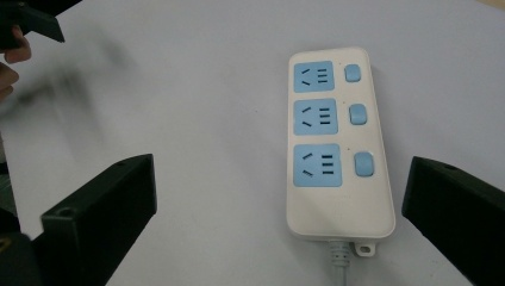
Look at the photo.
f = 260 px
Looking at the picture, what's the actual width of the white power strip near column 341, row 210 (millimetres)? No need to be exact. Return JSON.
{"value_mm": 68}
